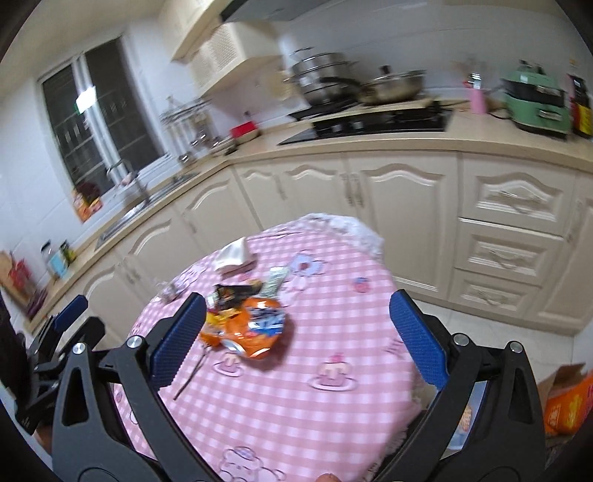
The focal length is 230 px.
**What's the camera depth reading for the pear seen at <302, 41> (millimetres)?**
no pear in view

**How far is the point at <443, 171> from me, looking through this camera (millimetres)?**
approximately 555 millimetres

